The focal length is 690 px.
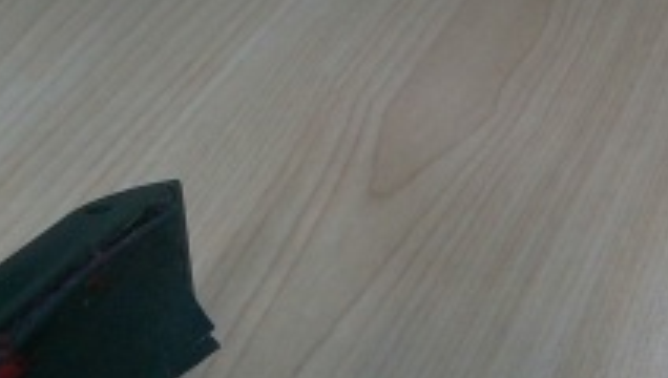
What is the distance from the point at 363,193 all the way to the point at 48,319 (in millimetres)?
83

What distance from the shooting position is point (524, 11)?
0.549 ft

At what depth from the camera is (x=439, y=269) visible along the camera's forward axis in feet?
0.426

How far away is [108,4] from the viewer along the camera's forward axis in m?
0.200

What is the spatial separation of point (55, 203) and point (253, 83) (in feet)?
0.166

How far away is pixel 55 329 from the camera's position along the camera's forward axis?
70 millimetres

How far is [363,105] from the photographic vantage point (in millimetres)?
159

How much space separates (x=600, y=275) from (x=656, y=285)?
10 millimetres

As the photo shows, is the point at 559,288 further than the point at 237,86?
No

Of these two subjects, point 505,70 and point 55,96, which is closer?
point 505,70

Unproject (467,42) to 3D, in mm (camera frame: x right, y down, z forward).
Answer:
(33, -36, 165)

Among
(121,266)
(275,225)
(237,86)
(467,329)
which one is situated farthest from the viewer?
(237,86)

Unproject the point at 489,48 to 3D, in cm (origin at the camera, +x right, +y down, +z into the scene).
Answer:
(3.8, -3.4, 16.2)

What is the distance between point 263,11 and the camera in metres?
0.186

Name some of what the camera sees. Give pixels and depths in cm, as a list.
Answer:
- wooden table [496,48]: 16.1 cm

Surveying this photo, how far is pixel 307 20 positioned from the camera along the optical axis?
180 millimetres

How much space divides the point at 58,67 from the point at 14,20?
1.09 inches

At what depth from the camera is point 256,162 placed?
0.509ft
